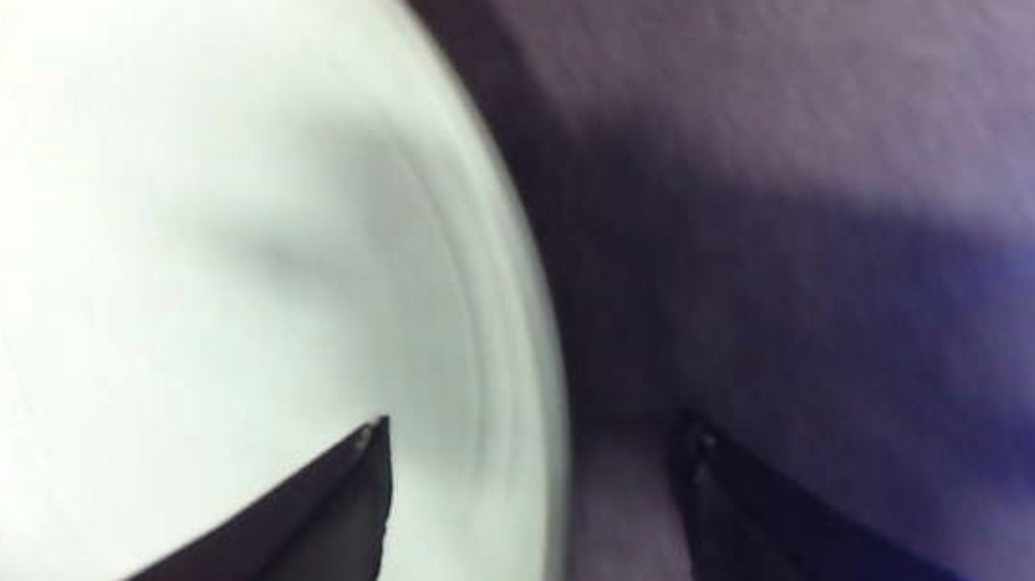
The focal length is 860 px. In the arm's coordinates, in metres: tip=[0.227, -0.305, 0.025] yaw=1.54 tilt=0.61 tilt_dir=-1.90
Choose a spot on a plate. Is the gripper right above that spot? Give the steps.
Plate: pixel (199, 248)
Going straight down, the gripper lands at: (555, 429)
Gap right in the image ≈ -0.081 m
Gap up in the image ≈ 0.023 m
Image right, in the arm's axes = (cos(yaw), sin(yaw)) = (cos(1.54), sin(1.54)) = (0.031, 1.000)
Image up, in the arm's axes = (-sin(yaw), cos(yaw)) = (-1.000, 0.031)
Move = gap right · image right + gap up · image up = -0.081 · (0.031, 1.000) + 0.023 · (-1.000, 0.031) = (-0.026, -0.080) m
New position = tip + move = (0.227, -0.305) + (-0.026, -0.080) = (0.201, -0.385) m
Distance to move = √((-0.026)² + (-0.080)²) = 0.084 m
Lined up (within 0.02 m)? 0.084 ≥ 0.02, so no
